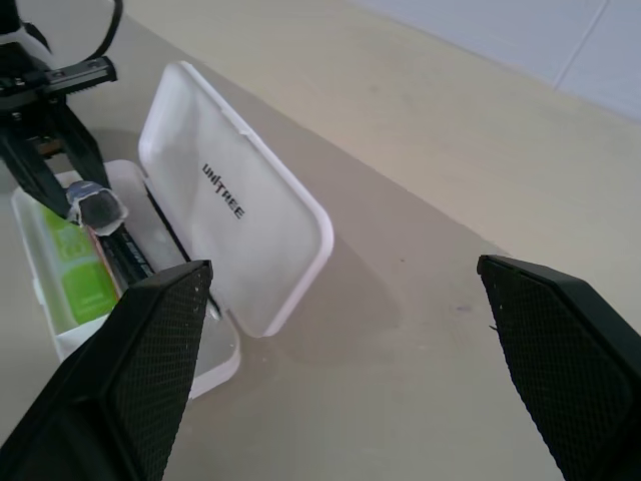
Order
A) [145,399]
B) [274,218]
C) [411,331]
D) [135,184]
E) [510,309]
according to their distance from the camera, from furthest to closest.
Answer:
[135,184], [411,331], [274,218], [510,309], [145,399]

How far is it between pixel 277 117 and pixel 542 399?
378 mm

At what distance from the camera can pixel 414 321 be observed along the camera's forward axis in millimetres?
256

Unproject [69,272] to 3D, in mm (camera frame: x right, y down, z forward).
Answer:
(-147, 19, 233)

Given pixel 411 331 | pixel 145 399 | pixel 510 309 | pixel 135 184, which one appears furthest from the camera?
pixel 135 184

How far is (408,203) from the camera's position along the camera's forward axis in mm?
341

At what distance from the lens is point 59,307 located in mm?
226

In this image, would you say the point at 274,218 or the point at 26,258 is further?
the point at 26,258

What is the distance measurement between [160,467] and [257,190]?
165mm

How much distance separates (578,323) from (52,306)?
0.828 feet

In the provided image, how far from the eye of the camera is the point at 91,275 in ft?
0.76

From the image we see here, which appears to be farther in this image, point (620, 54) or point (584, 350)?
point (620, 54)

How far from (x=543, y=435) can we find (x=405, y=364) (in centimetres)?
16.3

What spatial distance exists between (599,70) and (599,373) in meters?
0.63

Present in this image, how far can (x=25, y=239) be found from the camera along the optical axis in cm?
24.8

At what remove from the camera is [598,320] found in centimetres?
6.5

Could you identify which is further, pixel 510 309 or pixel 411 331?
pixel 411 331

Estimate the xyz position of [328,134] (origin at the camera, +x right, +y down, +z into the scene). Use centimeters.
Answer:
(1.3, -10.7, 39.9)

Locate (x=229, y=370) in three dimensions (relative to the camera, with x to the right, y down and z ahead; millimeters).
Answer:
(-47, 72, 217)

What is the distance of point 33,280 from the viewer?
243 mm

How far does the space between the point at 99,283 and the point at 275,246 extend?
11.0 centimetres

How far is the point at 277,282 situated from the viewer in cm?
20.7

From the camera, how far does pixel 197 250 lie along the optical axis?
0.26m
